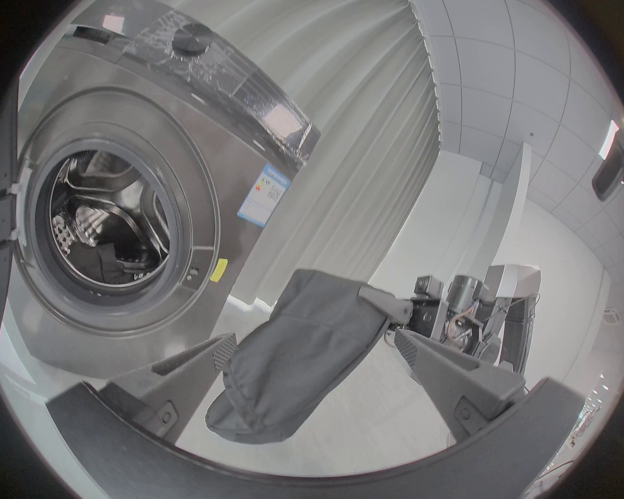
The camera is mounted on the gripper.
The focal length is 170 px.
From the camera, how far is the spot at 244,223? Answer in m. 0.311 metres
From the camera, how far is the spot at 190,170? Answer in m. 0.212 metres
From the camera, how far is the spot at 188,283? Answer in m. 0.293 metres
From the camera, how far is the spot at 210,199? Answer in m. 0.253 metres
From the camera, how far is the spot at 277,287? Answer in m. 1.132 metres
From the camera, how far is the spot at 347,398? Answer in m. 0.712 metres
